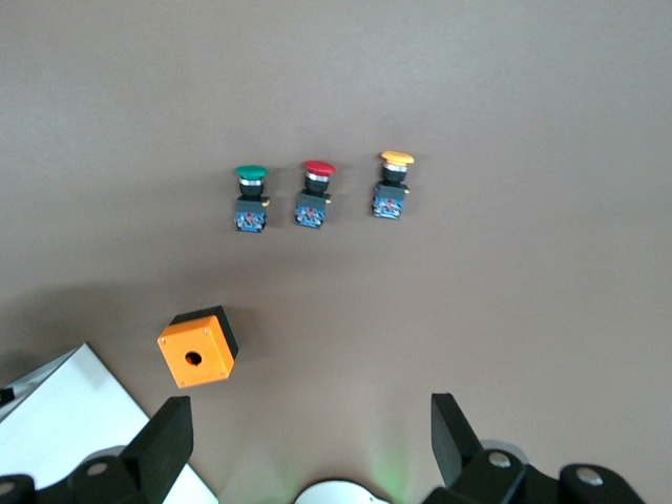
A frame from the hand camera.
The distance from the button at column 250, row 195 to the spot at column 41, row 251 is 0.300 meters.
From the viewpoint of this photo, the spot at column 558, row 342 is 0.589 meters away.
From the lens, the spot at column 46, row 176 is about 0.505 meters away.
